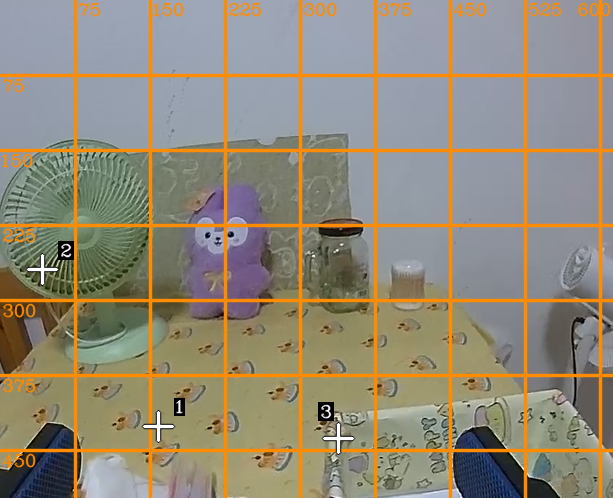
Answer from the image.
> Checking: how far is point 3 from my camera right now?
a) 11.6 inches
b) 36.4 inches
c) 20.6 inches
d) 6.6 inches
a
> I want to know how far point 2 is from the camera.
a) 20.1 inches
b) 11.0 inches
a
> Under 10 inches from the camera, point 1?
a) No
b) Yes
a
